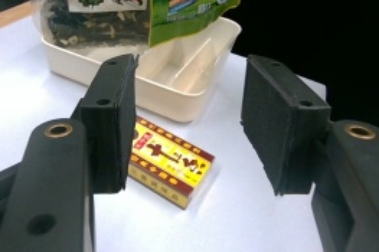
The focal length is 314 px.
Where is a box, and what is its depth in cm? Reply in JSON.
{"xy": [170, 163], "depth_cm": 30.1}
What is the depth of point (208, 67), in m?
0.463
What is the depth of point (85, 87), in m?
0.410
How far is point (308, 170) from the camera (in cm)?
8.4
